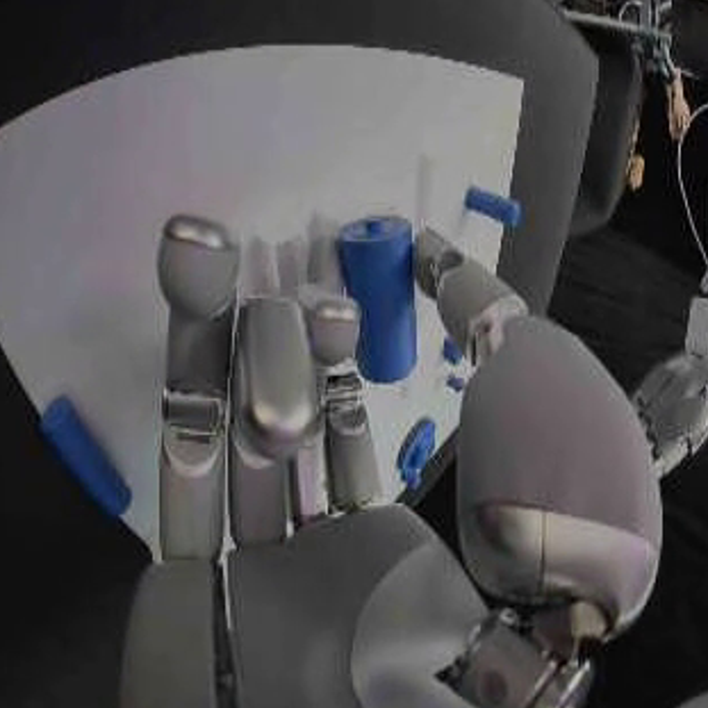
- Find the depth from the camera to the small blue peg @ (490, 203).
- 201 millimeters
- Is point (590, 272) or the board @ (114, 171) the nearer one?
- The board @ (114, 171)
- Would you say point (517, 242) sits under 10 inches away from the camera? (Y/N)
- N
